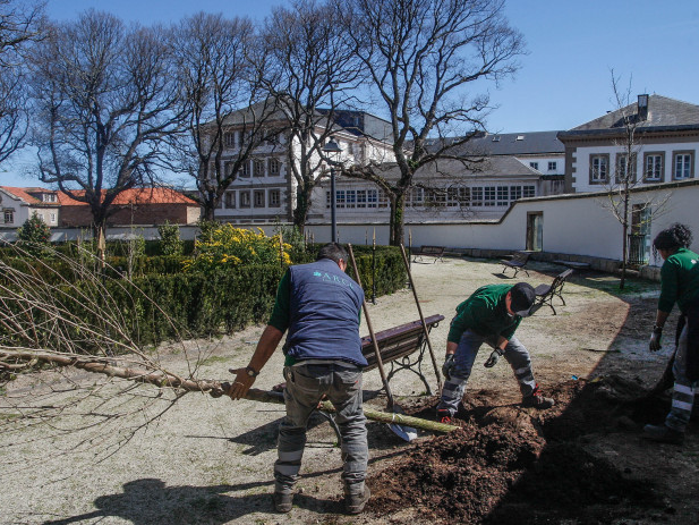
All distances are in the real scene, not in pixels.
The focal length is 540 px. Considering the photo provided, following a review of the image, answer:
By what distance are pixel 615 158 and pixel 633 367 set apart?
2744cm

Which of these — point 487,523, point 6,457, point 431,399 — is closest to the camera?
point 487,523

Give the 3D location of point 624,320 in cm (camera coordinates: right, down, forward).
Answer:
(464, 97, 901)

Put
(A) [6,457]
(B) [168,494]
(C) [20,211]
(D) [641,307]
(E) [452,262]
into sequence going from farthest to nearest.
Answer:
(C) [20,211] > (E) [452,262] > (D) [641,307] > (A) [6,457] > (B) [168,494]

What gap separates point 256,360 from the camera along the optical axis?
126 inches

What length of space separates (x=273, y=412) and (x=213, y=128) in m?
31.2

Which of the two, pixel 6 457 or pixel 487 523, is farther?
pixel 6 457

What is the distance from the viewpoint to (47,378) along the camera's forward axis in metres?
6.20

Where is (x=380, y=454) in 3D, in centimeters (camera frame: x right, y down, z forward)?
(23, 144, 406)

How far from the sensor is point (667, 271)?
4.12 meters

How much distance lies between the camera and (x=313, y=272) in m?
3.35

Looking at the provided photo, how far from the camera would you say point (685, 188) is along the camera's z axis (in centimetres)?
1365

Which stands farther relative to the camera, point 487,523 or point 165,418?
point 165,418

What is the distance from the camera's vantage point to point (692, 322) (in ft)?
13.0

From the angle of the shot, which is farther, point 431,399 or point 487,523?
point 431,399

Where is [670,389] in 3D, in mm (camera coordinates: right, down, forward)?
(2800, 1108, 4662)

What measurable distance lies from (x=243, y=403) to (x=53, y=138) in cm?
2990

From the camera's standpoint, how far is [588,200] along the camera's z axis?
18830 mm

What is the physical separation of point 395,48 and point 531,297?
72.6ft

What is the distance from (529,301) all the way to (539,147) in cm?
5472

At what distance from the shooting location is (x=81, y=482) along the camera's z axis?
12.3 feet

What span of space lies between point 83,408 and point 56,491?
1711mm

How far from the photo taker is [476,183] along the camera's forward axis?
38.8 meters
